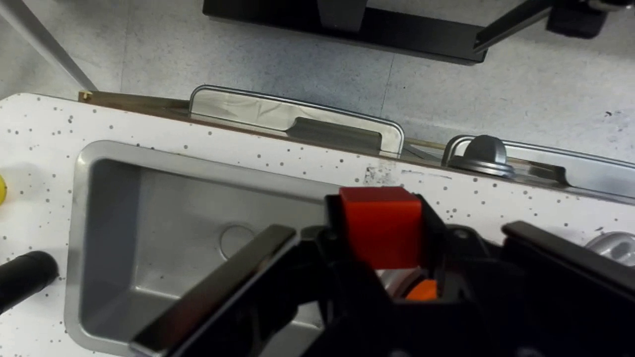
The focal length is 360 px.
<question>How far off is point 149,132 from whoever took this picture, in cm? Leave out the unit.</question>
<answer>29.1</answer>
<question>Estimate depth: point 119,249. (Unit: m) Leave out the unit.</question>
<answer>0.357</answer>
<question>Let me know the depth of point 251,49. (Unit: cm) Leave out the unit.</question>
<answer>82.0</answer>
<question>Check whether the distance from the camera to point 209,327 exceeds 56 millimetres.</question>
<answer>Yes</answer>
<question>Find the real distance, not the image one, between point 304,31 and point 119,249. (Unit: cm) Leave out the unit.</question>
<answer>58.4</answer>
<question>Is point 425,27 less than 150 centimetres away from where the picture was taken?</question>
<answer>Yes</answer>
